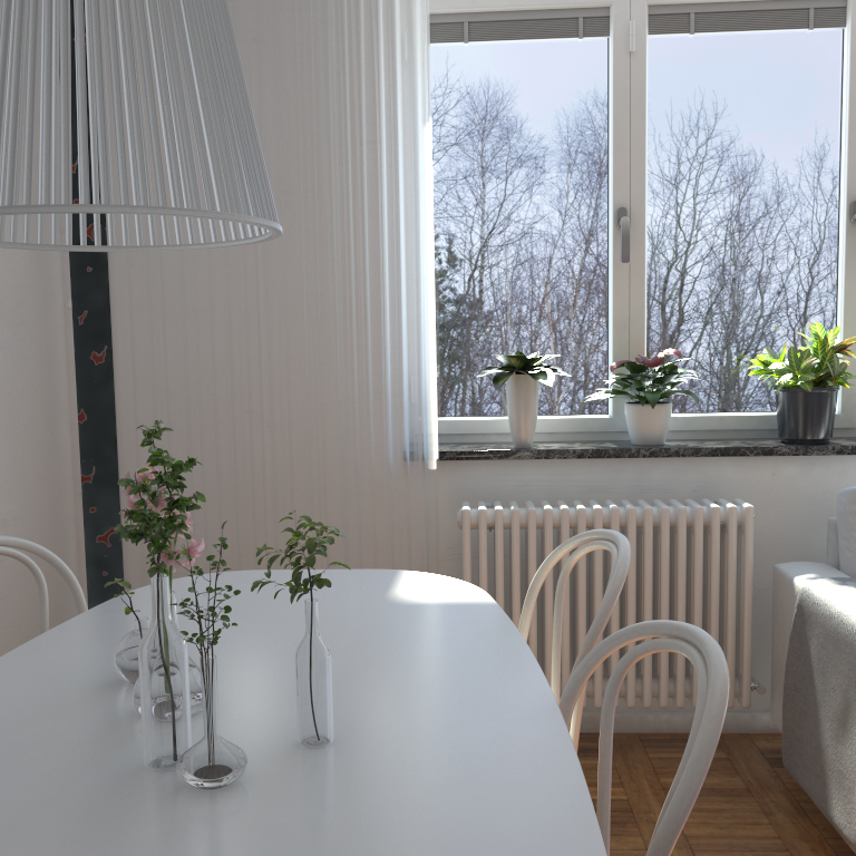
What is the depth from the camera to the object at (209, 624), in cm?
113.6
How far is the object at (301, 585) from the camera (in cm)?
126.4
